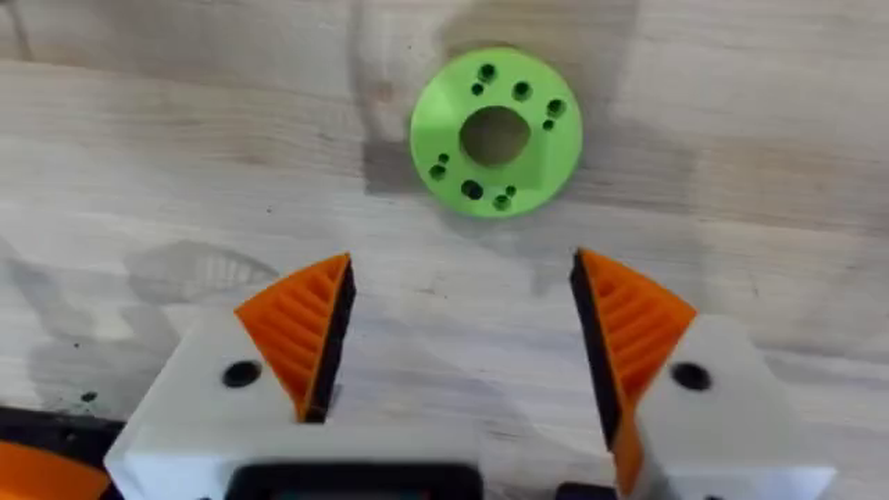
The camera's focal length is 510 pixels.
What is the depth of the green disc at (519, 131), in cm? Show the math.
Real size: about 8.7 cm
Endpoints: (411, 131), (581, 131)
Size in pixels = 581 - 411 = 170 px
Depth = focal length * real size / size in pixels = 510 * 8.7 / 170 = 26.1 cm
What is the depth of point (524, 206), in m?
0.279
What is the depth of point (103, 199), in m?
0.324
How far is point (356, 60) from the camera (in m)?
0.271
